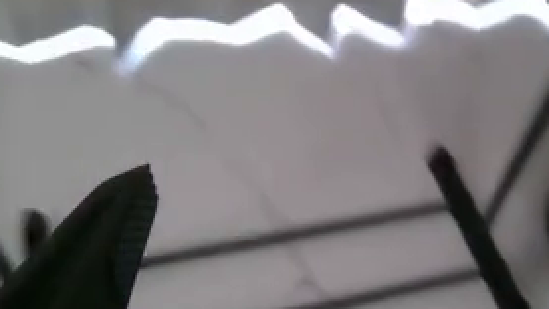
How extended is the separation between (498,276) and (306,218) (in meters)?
0.344

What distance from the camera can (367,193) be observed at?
1.170m

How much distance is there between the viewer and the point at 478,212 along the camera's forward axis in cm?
110.0

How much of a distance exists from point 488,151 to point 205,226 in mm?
575

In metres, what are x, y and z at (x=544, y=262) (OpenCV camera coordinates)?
(0.478, 0.191, 1.079)

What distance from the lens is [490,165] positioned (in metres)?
1.223

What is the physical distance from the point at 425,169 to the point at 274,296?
1.297 feet

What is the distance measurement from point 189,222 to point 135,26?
0.463 m

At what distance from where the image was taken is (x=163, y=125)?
1.256m

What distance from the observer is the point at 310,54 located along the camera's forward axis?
1.406 m

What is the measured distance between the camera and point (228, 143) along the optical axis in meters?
1.234

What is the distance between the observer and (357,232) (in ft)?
3.639

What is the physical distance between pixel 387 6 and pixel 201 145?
527 millimetres

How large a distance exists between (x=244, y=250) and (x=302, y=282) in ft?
0.366

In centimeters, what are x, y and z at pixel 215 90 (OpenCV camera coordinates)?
(-11.3, -12.7, 132.4)

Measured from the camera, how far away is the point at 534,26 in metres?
1.515

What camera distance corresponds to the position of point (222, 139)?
1.240 m

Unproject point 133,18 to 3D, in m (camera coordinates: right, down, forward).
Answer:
(-0.273, -0.267, 1.341)
